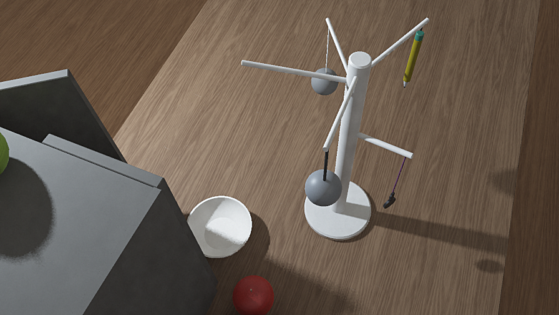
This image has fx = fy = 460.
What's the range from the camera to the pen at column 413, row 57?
60.2 cm.
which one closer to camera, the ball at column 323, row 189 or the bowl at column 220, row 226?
The ball.
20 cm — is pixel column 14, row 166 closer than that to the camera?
Nope.
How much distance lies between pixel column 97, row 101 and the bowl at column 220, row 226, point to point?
136.1 cm.
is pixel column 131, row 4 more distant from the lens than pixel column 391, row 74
Yep.
